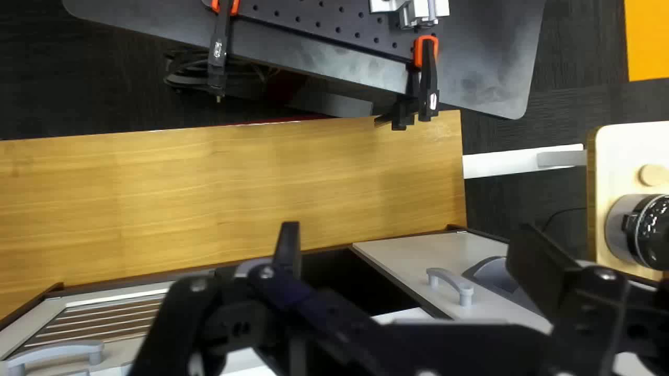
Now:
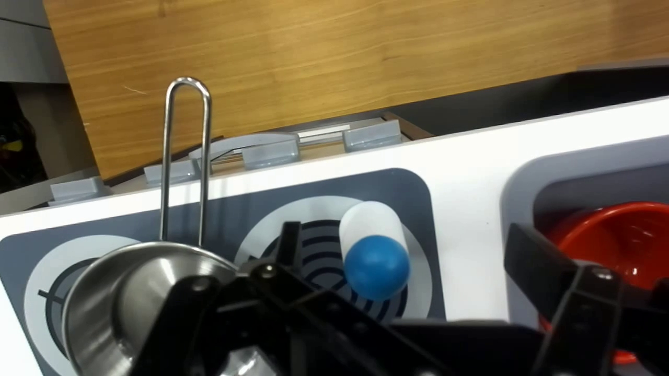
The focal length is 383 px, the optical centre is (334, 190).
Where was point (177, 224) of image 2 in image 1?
out of view
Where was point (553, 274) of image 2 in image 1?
on the gripper
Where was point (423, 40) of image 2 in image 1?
[250, 212]
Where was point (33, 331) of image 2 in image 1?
out of view
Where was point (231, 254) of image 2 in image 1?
out of view
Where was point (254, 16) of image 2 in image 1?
[106, 183]
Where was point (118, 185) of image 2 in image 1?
out of view
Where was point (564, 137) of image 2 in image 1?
out of view
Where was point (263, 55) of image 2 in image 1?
[111, 215]
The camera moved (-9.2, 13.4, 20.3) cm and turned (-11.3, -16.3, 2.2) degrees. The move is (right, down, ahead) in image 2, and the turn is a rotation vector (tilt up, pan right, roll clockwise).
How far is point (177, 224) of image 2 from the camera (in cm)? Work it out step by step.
Match in image 1: out of view, so can't triangulate
Estimated depth ≈ 20.9 cm
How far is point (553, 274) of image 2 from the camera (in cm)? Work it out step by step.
Match in image 1: it moves with the camera, so can't triangulate
Estimated depth ≈ 12.7 cm
